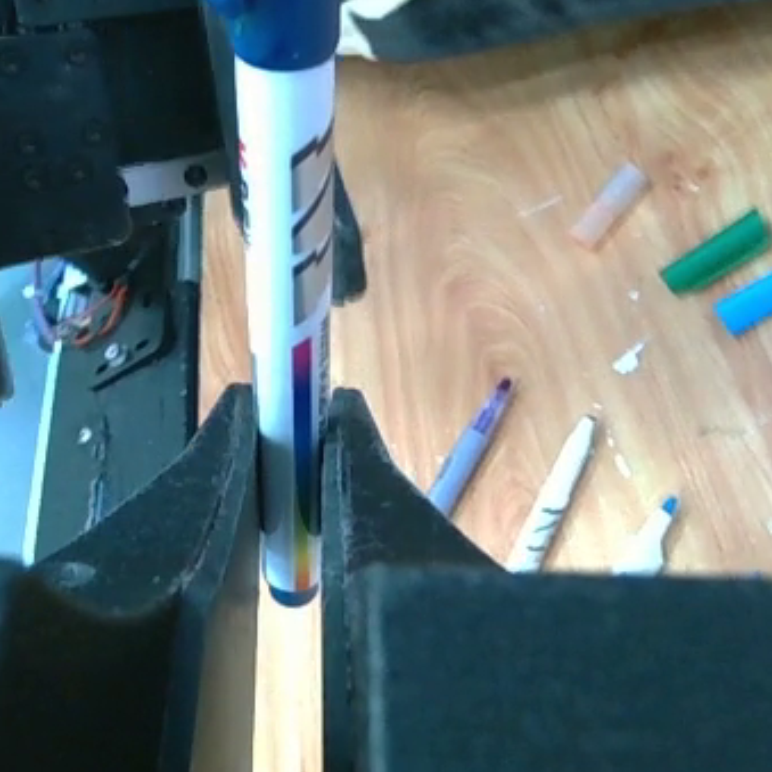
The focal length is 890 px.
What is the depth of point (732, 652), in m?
0.032
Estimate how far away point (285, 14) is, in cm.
8.1
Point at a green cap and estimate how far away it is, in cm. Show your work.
Pixel: (741, 240)
Opposite edges: (670, 287), (766, 225)
Size in the image = √((766 - 670)² + (287 - 225)²) = 114 px
Physical size ≈ 4.0 cm
Distance = focal length · physical size / size in the image = 890 · 4.0 / 114 = 31.2 cm
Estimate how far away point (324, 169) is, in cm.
9.5
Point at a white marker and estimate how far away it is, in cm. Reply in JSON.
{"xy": [554, 497], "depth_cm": 31.9}
